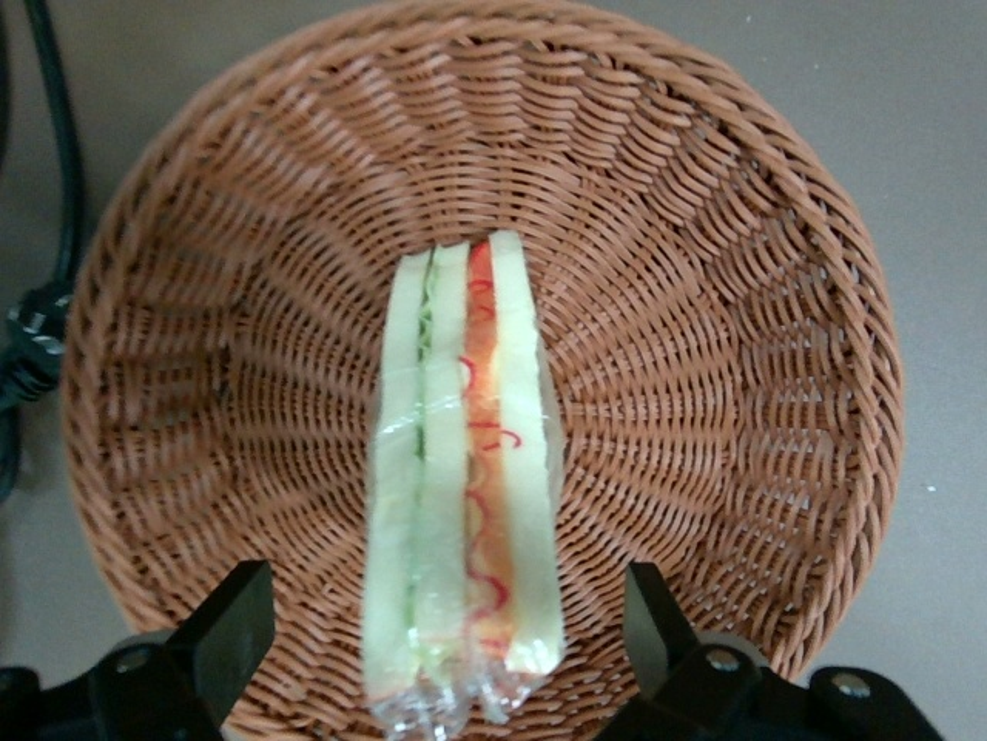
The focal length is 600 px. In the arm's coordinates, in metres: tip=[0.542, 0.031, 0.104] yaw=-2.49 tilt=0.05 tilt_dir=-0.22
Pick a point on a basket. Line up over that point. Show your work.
Basket: at (711, 297)
Spot straight below the gripper: (453, 570)
Gap right in the picture ≈ 0.096 m
Gap up in the picture ≈ 0.074 m
Picture right, in the arm's axes = (cos(yaw), sin(yaw)) = (cos(-2.49), sin(-2.49)) = (-0.795, -0.606)
Picture up, in the arm's axes = (-sin(yaw), cos(yaw)) = (0.606, -0.795)
Move = gap right × picture right + gap up × picture up = 0.096 × (-0.795, -0.606) + 0.074 × (0.606, -0.795) = (-0.031, -0.117) m
Target = tip + move = (0.542, 0.031) + (-0.031, -0.117) = (0.511, -0.086) m
Distance to move = √((-0.031)² + (-0.117)²) = 0.121 m
Lined up to begin with (within 0.02 m)? 0.121 ≥ 0.02, so no
